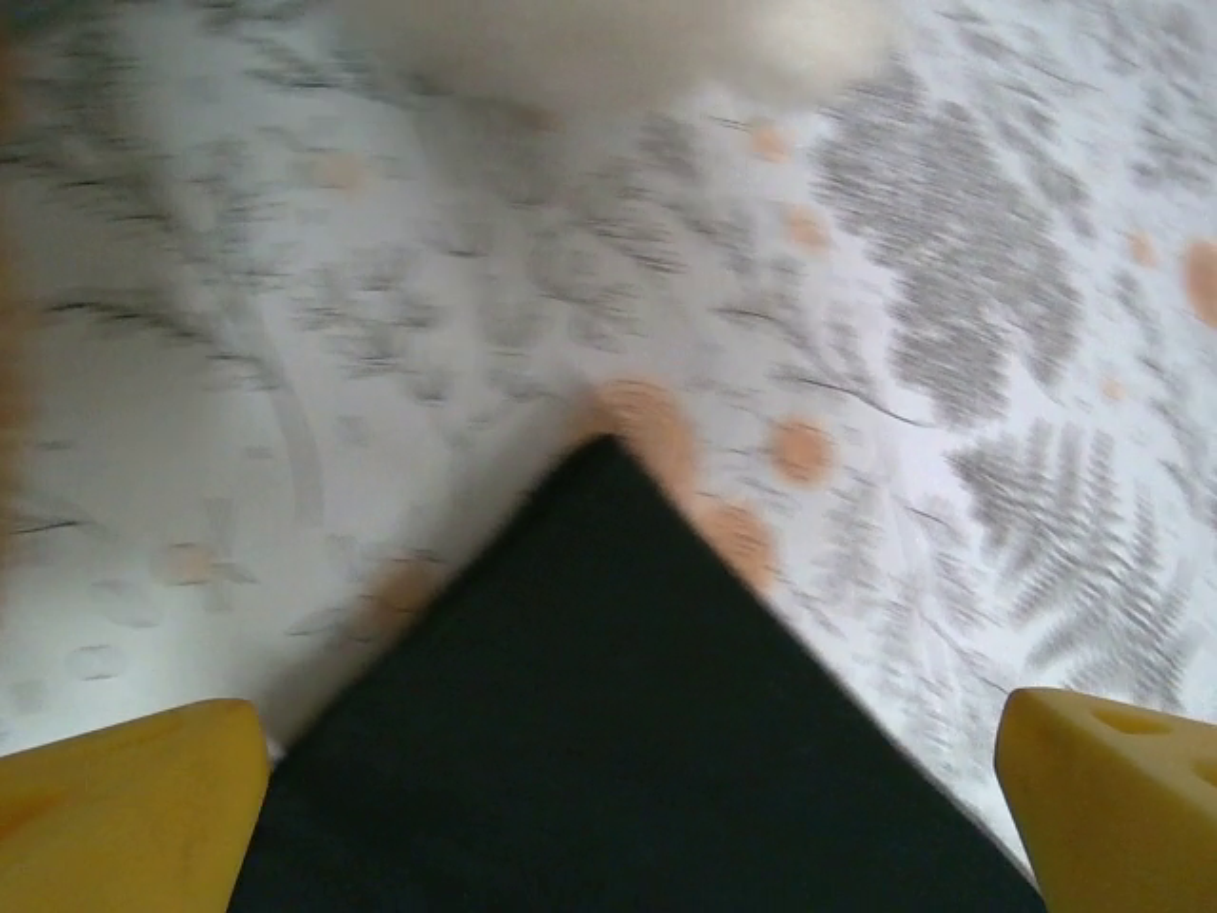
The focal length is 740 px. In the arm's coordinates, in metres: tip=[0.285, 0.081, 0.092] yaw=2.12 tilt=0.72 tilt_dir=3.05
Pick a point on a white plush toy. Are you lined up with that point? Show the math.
White plush toy: pixel (563, 58)
Going straight down, the gripper lands at: (455, 646)
Gap right in the image ≈ 0.026 m
Gap up in the image ≈ 0.148 m
Image right, in the arm's axes = (cos(yaw), sin(yaw)) = (cos(2.12), sin(2.12)) = (-0.522, 0.853)
Image up, in the arm's axes = (-sin(yaw), cos(yaw)) = (-0.853, -0.522)
Move = gap right · image right + gap up · image up = 0.026 · (-0.522, 0.853) + 0.148 · (-0.853, -0.522) = (-0.140, -0.055) m
New position = tip + move = (0.285, 0.081) + (-0.140, -0.055) = (0.145, 0.026) m
Length of the move = √((-0.140)² + (-0.055)²) = 0.150 m
Lined up (within 0.02 m)? 0.150 ≥ 0.02, so no
